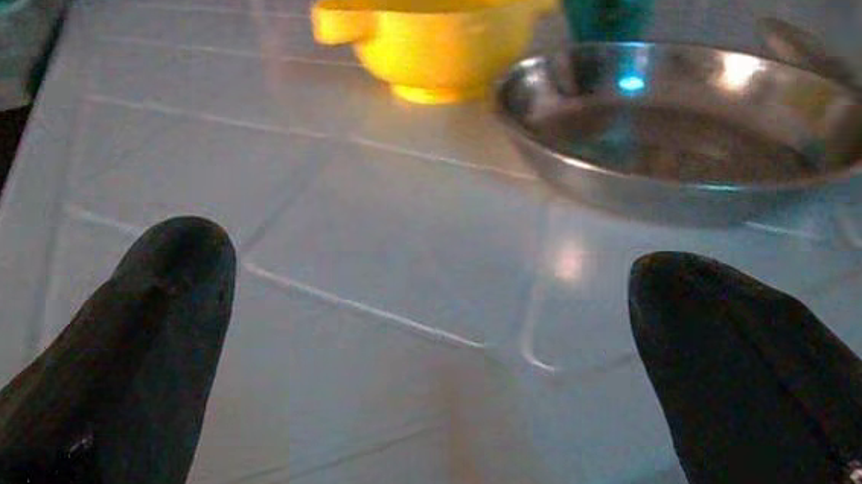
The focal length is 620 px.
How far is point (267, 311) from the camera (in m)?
0.213
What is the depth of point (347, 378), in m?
0.185
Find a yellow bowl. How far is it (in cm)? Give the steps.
Position in the image: (439, 35)
Opposite edges: (316, 38), (530, 38)
Size in the image = 530 − 316 = 214 px
Real size ≈ 11.4 cm
Depth = focal length × real size ÷ size in the image = 620 × 11.4 ÷ 214 = 33.0 cm
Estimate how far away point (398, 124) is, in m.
0.336
